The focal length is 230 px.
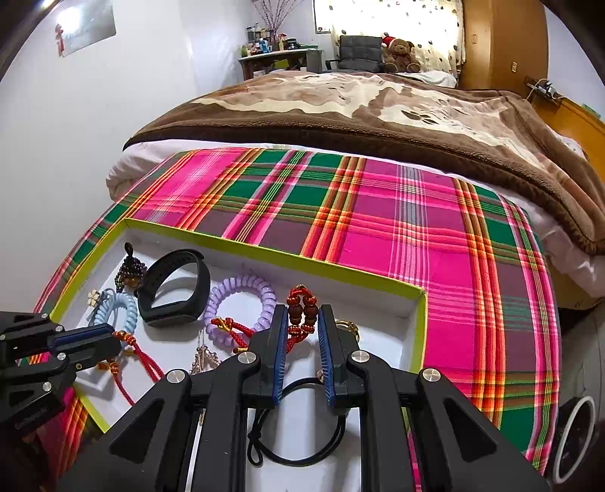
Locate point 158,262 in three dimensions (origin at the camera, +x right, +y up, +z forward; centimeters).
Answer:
(-10.8, -0.7, 15.4)

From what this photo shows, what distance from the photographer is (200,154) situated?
328 millimetres

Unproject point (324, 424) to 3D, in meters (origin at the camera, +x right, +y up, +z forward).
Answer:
(0.013, -0.092, 0.101)

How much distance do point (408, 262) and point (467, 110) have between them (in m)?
1.151

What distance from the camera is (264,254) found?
0.146 meters

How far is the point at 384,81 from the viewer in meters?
0.992

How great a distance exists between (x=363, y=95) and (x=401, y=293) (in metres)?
0.941

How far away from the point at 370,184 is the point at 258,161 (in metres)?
0.149

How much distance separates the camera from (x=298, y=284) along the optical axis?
0.148 metres

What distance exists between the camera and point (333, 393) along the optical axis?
6.7 centimetres

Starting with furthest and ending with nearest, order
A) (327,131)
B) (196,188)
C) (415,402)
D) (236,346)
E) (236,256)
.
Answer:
(327,131)
(196,188)
(236,256)
(236,346)
(415,402)

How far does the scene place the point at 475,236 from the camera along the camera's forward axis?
0.171 m

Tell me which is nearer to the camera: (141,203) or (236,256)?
(236,256)

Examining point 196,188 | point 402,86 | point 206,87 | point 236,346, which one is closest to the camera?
point 236,346

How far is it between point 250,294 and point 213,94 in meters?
0.969

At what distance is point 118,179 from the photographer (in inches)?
21.96

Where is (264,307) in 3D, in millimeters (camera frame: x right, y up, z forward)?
(-23, -34, 145)

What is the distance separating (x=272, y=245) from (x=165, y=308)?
0.097 metres

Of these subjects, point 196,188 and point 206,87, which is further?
point 206,87

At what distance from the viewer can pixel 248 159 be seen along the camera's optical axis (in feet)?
0.963

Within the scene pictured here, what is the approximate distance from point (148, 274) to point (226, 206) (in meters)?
0.110

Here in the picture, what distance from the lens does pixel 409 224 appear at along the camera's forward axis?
0.629 ft

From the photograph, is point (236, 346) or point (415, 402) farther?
point (236, 346)
